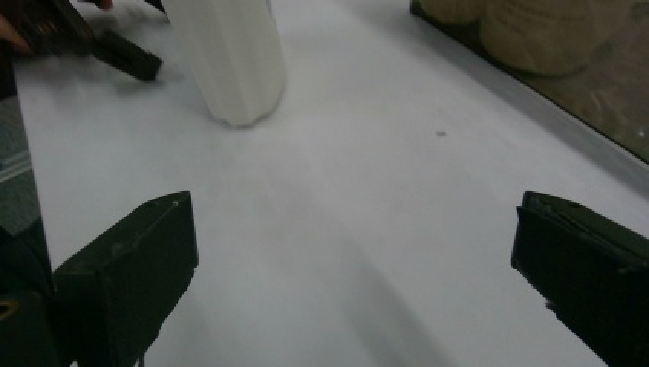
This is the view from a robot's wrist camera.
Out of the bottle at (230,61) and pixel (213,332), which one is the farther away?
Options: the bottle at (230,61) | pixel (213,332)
the bottle at (230,61)

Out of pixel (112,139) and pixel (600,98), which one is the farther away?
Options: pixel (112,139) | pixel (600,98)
pixel (112,139)

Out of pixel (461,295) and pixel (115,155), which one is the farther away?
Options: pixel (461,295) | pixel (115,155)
pixel (115,155)

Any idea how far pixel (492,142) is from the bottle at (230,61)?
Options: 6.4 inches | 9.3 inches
6.4 inches

